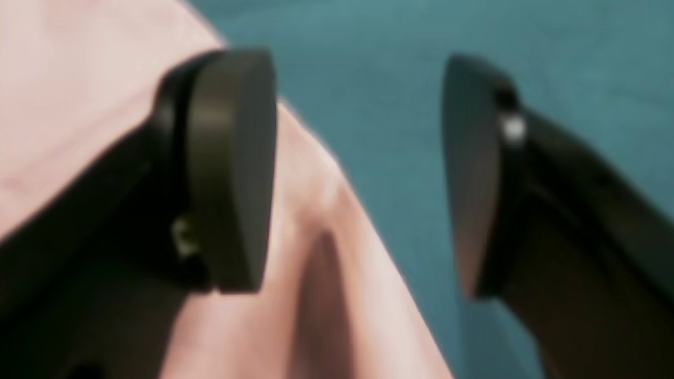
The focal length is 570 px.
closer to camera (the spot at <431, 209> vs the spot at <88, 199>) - The spot at <88, 199>.
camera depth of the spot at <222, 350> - 19.6 centimetres.
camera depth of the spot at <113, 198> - 7.8 centimetres.
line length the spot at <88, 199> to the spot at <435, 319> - 14.0 centimetres.
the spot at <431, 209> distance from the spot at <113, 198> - 13.6 centimetres.
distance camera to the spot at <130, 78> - 21.3 centimetres.
